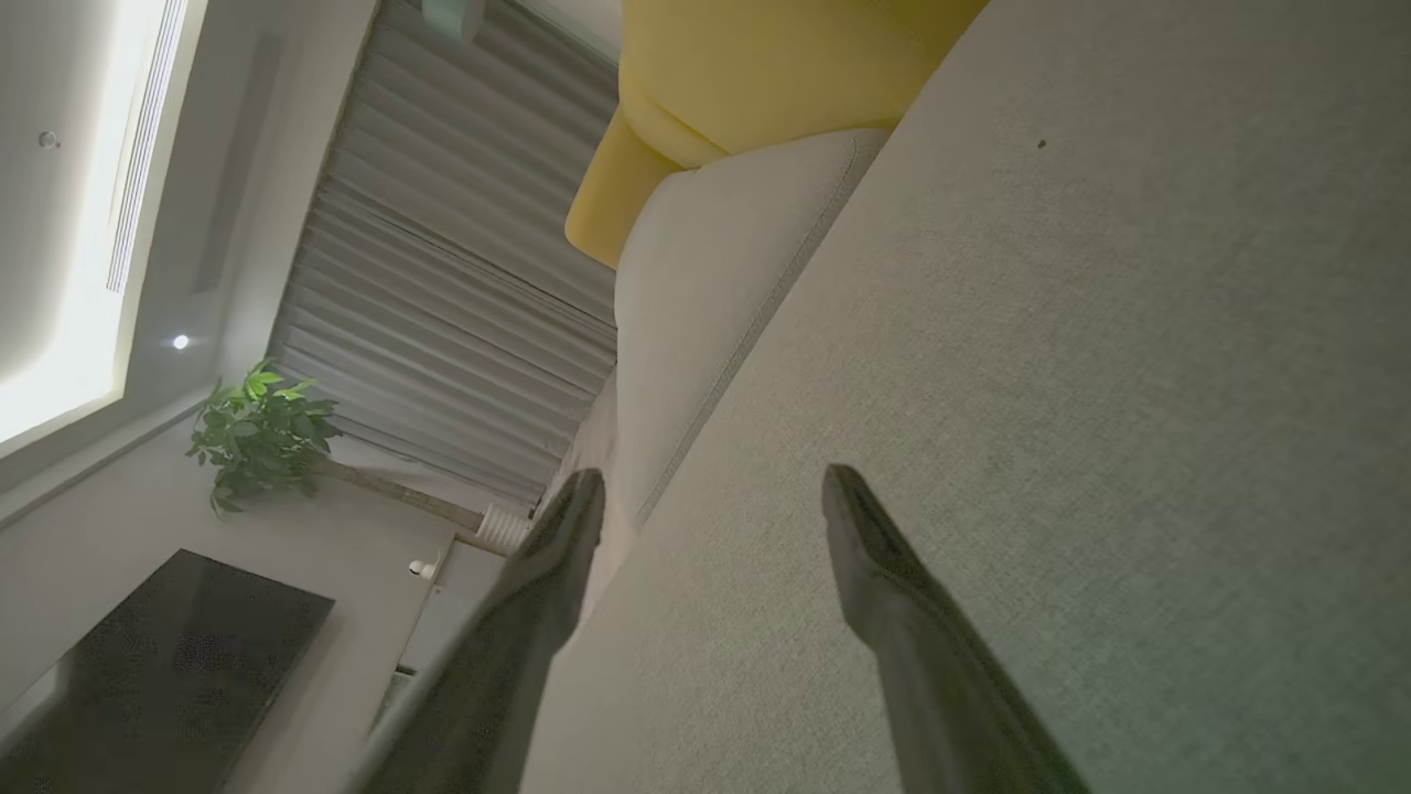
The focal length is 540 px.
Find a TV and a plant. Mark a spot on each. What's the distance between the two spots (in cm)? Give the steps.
TV: pixel (139, 715), depth ~ 182.8 cm
Plant: pixel (261, 433), depth ~ 285.1 cm
Difference in the image plane ~ 108.1 cm
Depth difference = 285.1 - 182.8 = 102.3 cm
Straight-line distance = sqrt(difference in the image plane**2 + depth difference**2) = sqrt(108.1**2 + 102.3**2) = 148.8 cm
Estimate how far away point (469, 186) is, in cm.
332.7
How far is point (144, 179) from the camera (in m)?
2.27
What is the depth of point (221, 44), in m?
2.31
